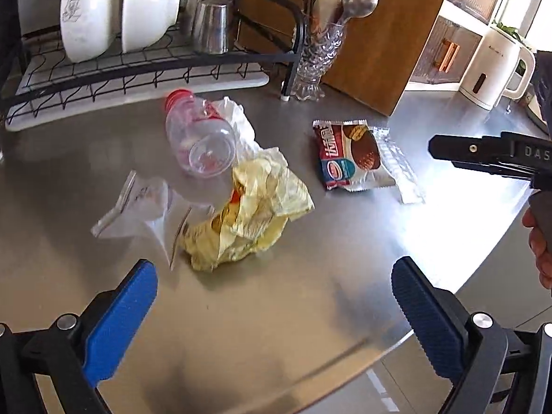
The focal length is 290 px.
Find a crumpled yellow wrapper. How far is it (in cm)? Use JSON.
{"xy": [250, 213], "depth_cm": 20.2}
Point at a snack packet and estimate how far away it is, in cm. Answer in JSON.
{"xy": [349, 157], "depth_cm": 31.5}
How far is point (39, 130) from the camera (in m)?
0.270
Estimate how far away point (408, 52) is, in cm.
37.2
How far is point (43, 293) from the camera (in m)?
0.159
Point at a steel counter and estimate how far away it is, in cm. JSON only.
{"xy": [276, 337], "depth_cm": 18.7}
